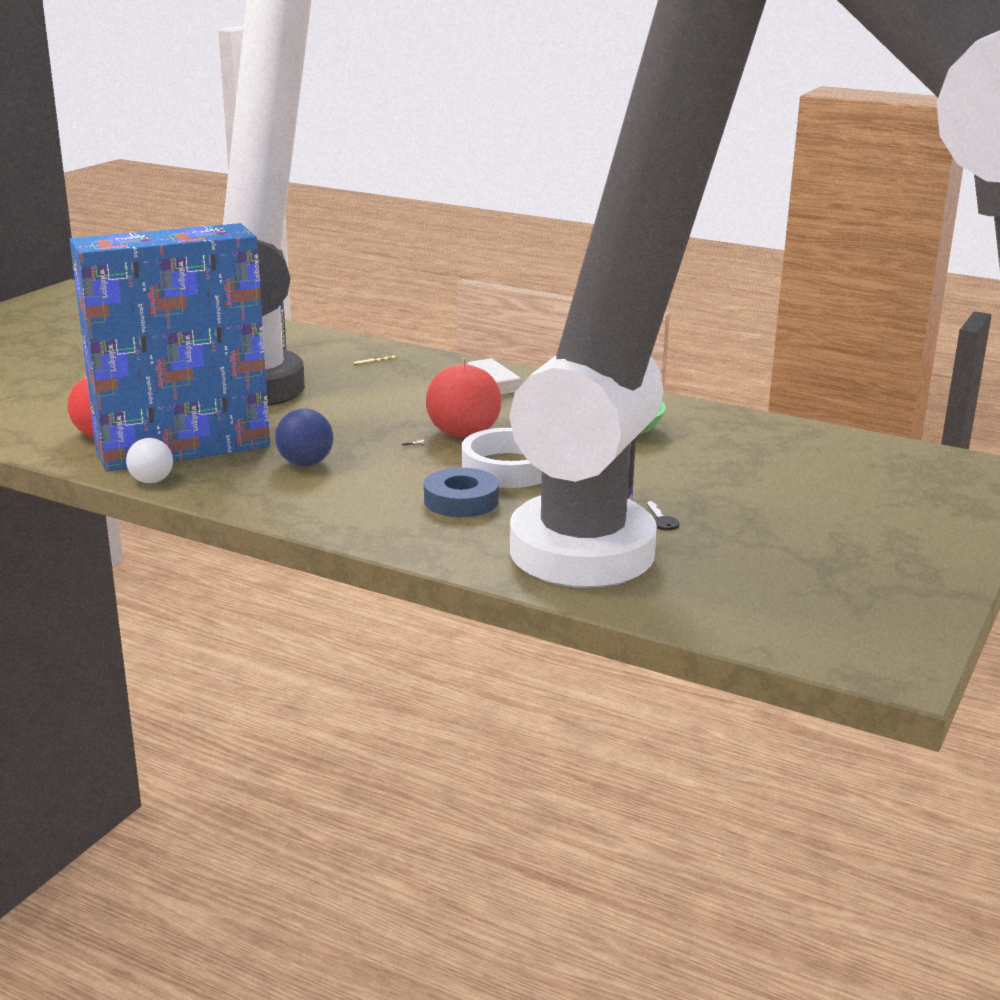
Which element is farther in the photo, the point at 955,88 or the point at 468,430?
the point at 468,430

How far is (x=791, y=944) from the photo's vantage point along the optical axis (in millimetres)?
2051

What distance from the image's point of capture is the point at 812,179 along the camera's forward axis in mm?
3513

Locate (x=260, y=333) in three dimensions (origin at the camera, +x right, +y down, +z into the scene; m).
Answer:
(-0.234, -0.163, 1.339)

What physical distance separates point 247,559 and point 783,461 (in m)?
1.984

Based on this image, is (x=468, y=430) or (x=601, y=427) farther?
(x=468, y=430)

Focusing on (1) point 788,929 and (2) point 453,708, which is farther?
(2) point 453,708

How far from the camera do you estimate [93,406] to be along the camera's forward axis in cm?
133.2

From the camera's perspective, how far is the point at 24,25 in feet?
5.792

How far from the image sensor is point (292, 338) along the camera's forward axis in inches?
67.10

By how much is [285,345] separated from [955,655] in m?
0.897

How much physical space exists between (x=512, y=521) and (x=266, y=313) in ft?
1.458

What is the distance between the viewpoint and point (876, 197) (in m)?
3.453

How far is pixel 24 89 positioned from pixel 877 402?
2.487 meters

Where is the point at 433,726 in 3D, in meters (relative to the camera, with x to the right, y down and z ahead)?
(-0.124, 0.422, 2.554)

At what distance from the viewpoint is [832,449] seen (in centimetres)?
140.2

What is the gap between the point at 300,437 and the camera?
1.313 meters
